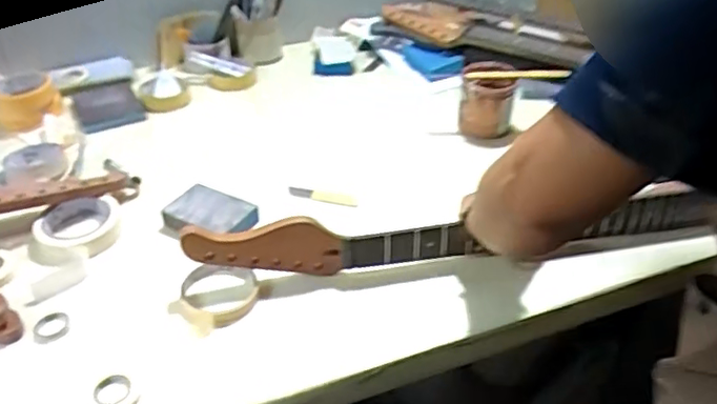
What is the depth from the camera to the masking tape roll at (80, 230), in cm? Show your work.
Edge pixels: (29, 243), (120, 222)
Real span across the line of sight ≈ 11.6 cm
Apparent span = √((120 − 29)² + (243 − 222)²) = 93 px
Focal length ≈ 630 px
Distance = focal length × real span ÷ apparent span = 630 × 11.6 ÷ 93 = 78.6 cm
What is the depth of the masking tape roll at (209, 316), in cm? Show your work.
Edge pixels: (169, 305), (254, 304)
Real span across the line of sight ≈ 9.4 cm
Apparent span = √((254 − 169)² + (305 − 304)²) = 85 px
Distance = focal length × real span ÷ apparent span = 630 × 9.4 ÷ 85 = 69.7 cm
